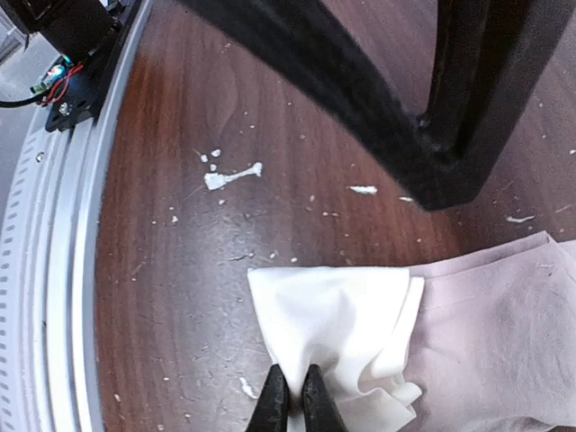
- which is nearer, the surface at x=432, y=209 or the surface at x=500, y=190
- The surface at x=432, y=209.
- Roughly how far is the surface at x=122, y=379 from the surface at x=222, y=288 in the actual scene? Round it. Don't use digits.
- Eight centimetres.
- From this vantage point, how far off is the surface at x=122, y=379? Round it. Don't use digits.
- Thirteen centimetres.
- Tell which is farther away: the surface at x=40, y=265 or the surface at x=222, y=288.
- The surface at x=40, y=265.
